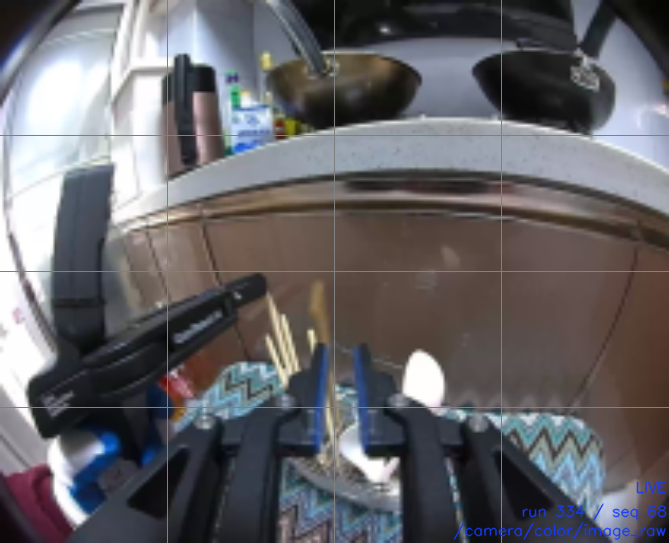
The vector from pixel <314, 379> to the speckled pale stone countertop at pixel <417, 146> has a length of 7.4 inches.
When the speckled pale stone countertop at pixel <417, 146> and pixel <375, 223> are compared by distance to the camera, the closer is the speckled pale stone countertop at pixel <417, 146>.
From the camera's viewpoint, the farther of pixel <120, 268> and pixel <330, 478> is pixel <120, 268>.
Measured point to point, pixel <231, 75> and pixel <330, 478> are 32.1 inches apart.
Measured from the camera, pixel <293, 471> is 9.8 inches away.
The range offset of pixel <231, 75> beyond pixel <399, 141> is 10.8 inches.
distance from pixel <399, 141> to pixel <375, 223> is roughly 3.2 inches
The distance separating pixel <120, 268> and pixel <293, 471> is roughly 39.9 inches.
